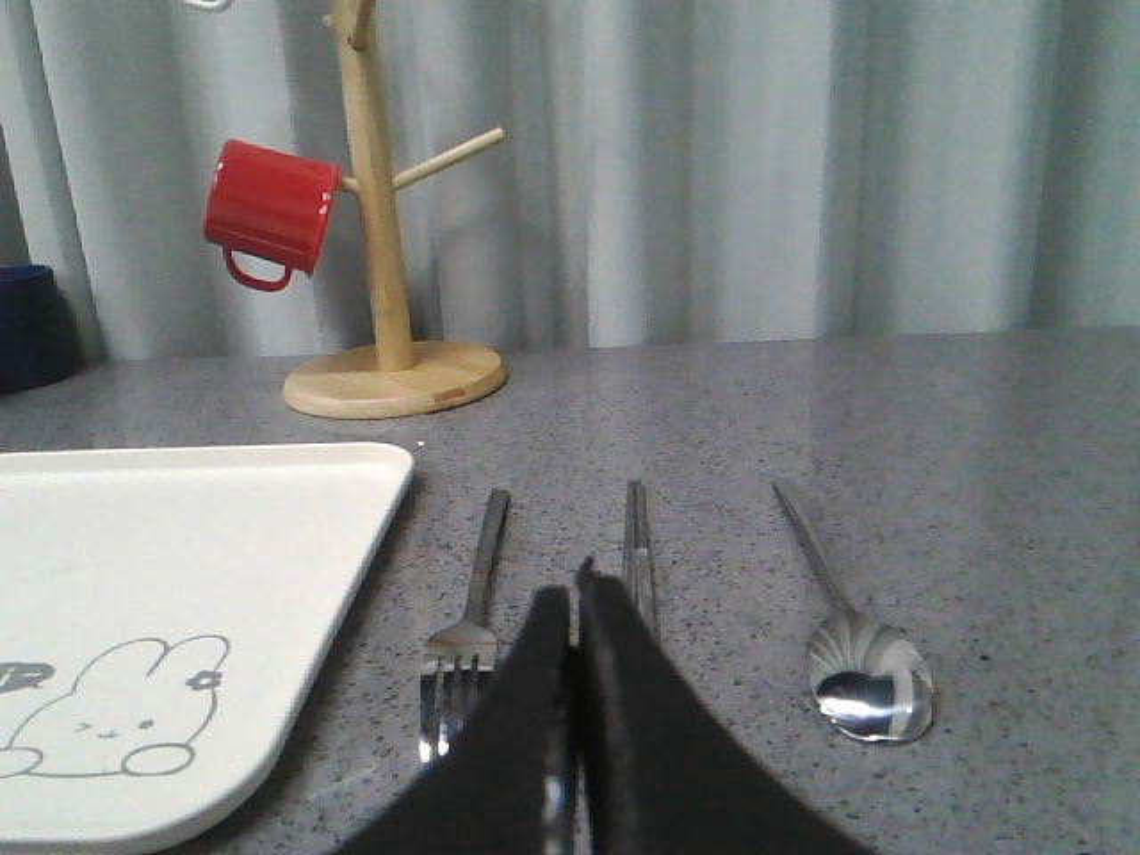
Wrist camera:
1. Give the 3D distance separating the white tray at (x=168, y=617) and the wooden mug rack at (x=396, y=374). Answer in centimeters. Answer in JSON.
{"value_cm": 27.4}
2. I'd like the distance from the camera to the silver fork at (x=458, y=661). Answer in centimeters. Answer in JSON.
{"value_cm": 28.0}
